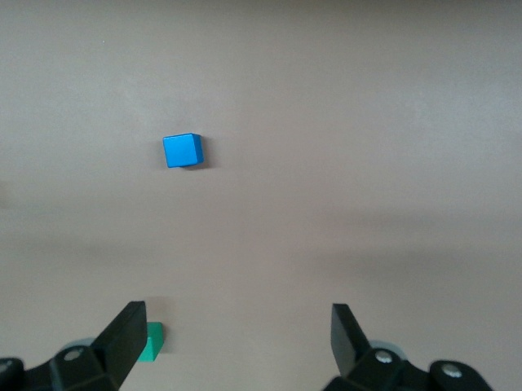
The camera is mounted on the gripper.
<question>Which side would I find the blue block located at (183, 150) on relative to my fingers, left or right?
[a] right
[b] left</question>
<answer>[b]</answer>
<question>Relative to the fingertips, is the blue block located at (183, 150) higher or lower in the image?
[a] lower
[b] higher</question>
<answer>[b]</answer>
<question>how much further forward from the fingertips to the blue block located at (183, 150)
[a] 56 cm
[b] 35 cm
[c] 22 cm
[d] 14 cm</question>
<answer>[b]</answer>
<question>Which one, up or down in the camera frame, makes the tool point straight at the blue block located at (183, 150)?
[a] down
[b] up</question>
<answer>[b]</answer>
